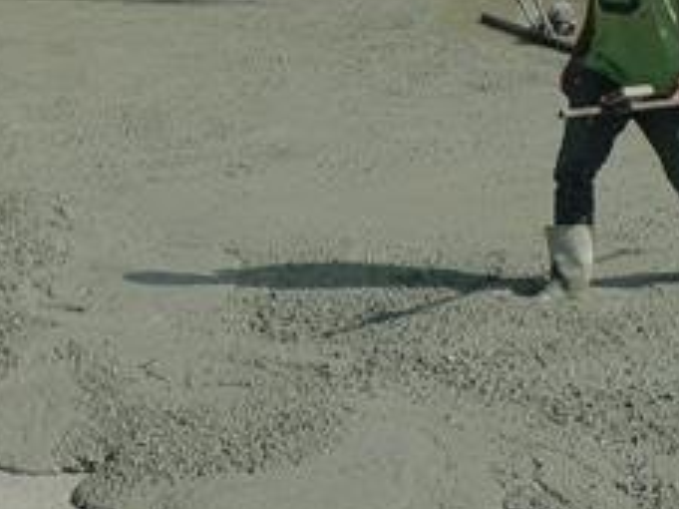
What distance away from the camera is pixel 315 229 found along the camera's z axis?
7.58 meters

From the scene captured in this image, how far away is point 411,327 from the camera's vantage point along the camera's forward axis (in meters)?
6.24

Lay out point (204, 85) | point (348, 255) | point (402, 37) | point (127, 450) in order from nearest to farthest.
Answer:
point (127, 450), point (348, 255), point (204, 85), point (402, 37)

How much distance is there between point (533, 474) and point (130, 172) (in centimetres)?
397

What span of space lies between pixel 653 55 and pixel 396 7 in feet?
29.4

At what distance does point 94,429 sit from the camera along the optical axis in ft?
17.7

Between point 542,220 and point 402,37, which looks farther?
point 402,37

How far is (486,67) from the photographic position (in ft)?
38.6

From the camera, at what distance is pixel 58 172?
860cm

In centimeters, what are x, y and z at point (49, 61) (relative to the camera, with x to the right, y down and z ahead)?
(-188, -125, 1213)

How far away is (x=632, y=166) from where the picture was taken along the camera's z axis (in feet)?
28.5

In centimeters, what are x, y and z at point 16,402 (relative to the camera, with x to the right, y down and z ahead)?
(-96, 44, 561)

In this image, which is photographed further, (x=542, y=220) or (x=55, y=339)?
(x=542, y=220)

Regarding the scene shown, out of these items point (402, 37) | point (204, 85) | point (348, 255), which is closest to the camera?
point (348, 255)

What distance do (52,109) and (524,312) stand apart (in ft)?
15.2

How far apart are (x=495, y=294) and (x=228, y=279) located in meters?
0.97

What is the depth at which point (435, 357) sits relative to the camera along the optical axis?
234 inches

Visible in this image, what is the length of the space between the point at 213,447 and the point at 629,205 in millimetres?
3163

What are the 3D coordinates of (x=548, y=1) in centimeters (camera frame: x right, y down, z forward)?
(175, -213, 1606)

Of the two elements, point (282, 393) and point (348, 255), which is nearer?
point (282, 393)

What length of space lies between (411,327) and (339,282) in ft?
1.99

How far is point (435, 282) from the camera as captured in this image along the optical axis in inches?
266

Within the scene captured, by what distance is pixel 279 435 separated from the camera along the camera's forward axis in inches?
209
